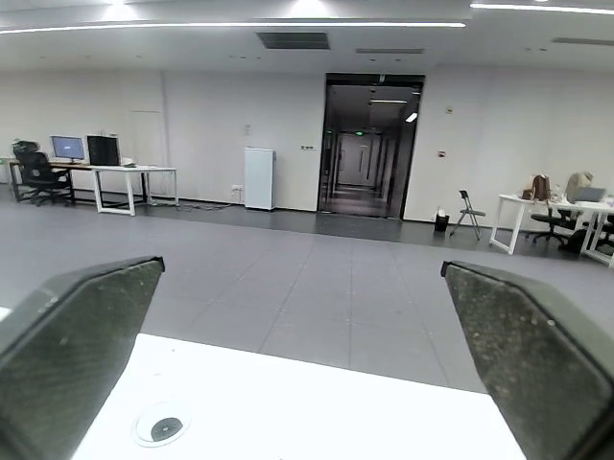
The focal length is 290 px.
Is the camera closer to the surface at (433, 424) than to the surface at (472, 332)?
no

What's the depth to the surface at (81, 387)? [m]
~0.062 m

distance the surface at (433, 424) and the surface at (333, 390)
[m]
~0.116 m

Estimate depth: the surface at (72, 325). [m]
~0.060 m

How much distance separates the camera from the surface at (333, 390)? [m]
~0.363 m

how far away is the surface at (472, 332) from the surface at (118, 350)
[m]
~0.096 m

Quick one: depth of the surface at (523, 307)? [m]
~0.064 m

